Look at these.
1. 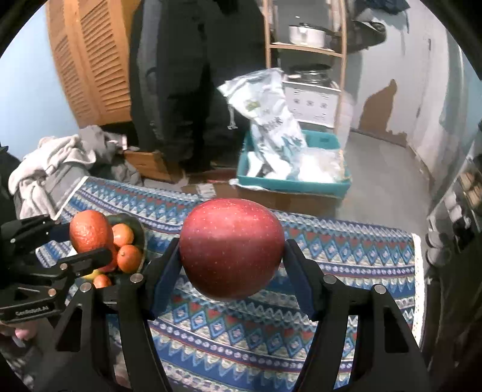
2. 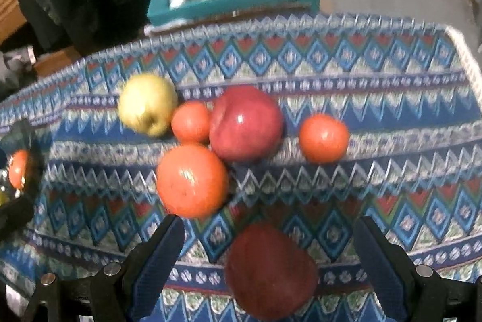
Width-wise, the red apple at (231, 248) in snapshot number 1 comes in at 6.3 centimetres.
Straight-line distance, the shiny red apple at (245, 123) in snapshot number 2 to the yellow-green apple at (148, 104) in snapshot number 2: 10.7 centimetres.
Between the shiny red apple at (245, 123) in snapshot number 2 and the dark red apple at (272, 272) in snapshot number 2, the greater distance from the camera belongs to the shiny red apple.
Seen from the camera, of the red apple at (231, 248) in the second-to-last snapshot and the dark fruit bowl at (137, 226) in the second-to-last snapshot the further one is the dark fruit bowl.
